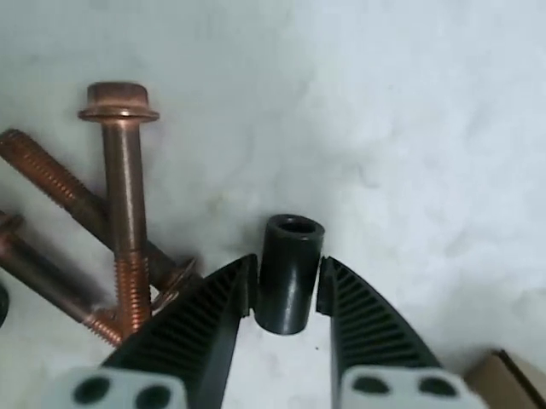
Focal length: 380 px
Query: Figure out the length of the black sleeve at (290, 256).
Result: Approx. 4.0cm.
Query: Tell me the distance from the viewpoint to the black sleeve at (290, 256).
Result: Approx. 11.9cm.
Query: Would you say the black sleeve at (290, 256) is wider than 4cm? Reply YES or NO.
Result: NO.
